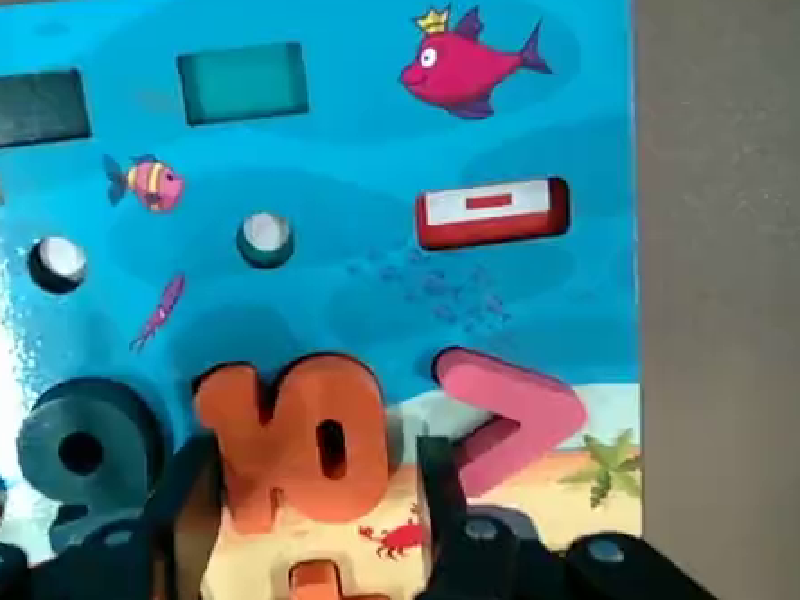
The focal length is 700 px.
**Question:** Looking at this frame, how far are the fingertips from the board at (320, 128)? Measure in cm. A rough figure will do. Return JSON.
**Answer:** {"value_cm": 7}

